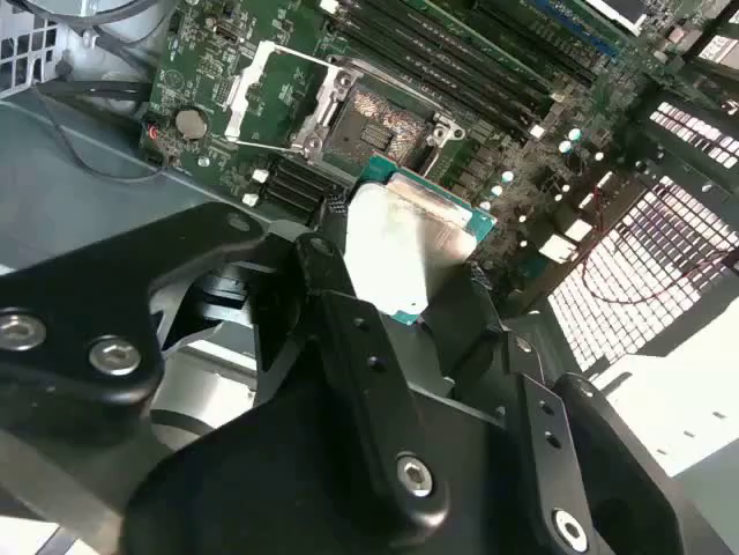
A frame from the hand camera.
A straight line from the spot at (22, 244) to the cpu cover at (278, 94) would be 0.168 m long.
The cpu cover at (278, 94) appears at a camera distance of 0.295 m.
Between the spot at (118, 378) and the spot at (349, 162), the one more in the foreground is the spot at (118, 378).
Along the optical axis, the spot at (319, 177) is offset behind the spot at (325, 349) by 0.245 m.
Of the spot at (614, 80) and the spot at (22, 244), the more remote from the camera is the spot at (614, 80).
